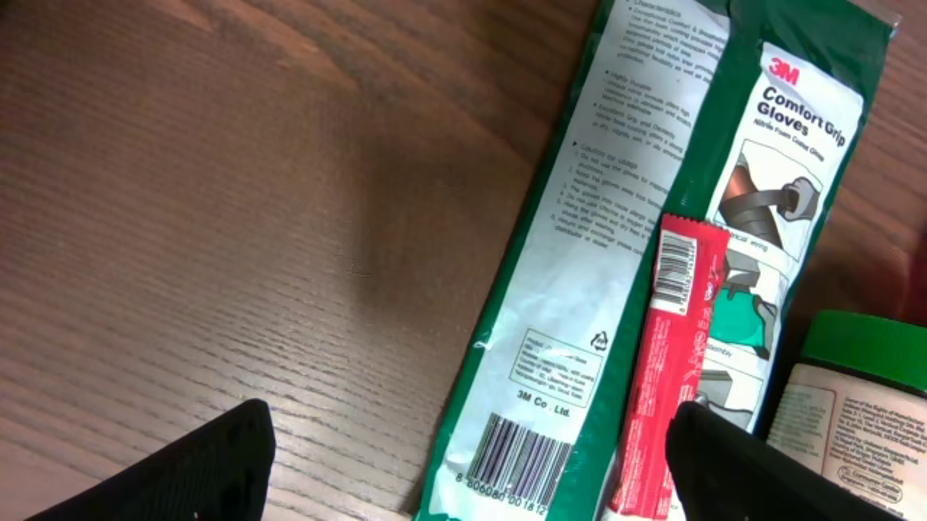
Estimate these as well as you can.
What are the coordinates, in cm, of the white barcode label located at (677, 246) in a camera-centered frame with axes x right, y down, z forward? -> (8.7, -0.6, 19.5)
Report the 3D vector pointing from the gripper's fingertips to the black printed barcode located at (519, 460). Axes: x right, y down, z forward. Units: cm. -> (2.2, 4.8, 9.6)
